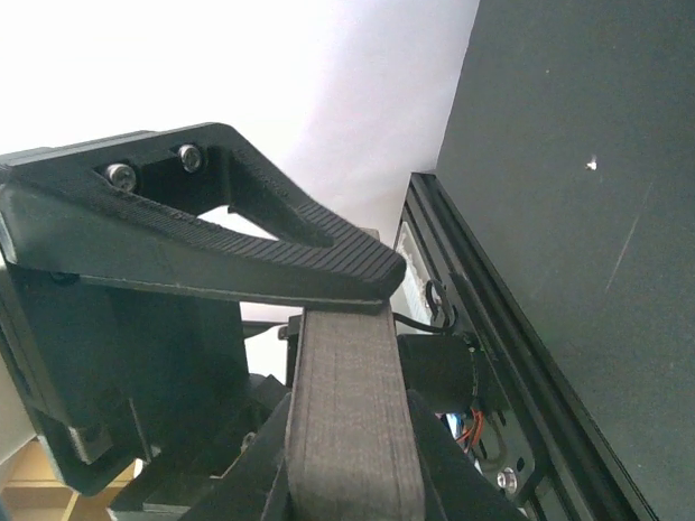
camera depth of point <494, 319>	339 millimetres
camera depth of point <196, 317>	125 millimetres
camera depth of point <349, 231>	105 millimetres
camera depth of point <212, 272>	89 millimetres
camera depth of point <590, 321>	243 millimetres
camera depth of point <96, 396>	108 millimetres
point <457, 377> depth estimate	331 millimetres
